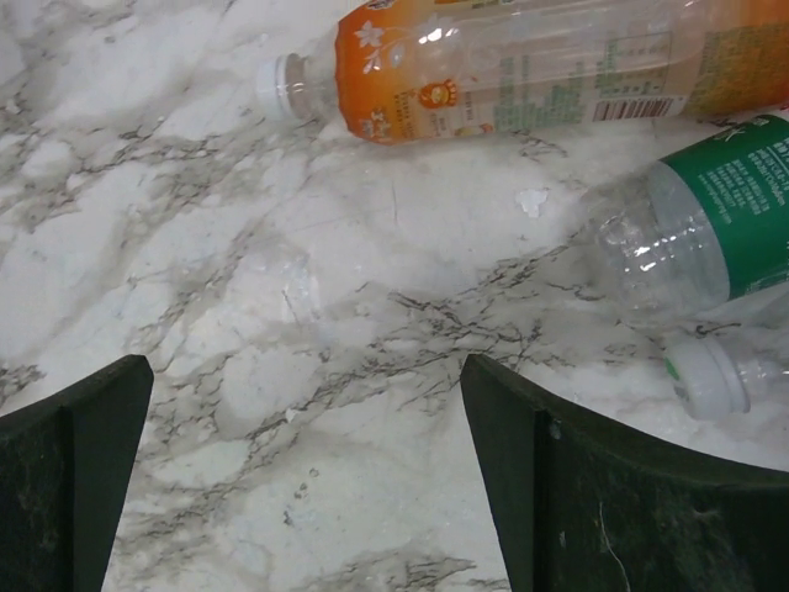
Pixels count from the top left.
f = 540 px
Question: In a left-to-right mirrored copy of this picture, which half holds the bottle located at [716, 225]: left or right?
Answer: left

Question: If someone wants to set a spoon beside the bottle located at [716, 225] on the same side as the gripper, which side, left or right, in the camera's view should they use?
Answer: left

